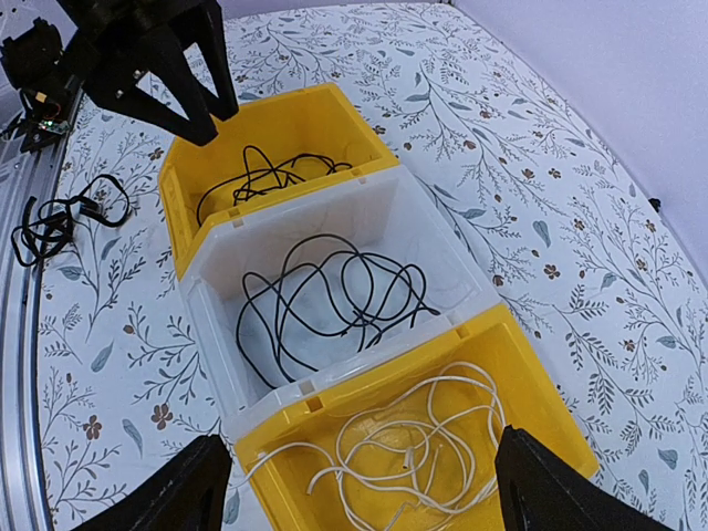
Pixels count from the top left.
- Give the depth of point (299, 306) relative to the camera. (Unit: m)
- 0.284m
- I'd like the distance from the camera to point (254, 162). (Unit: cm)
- 34.5cm
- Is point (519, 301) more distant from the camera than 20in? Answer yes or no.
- no
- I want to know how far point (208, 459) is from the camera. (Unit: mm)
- 84mm
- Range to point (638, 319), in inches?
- 11.8in
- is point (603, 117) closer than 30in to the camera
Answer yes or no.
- yes
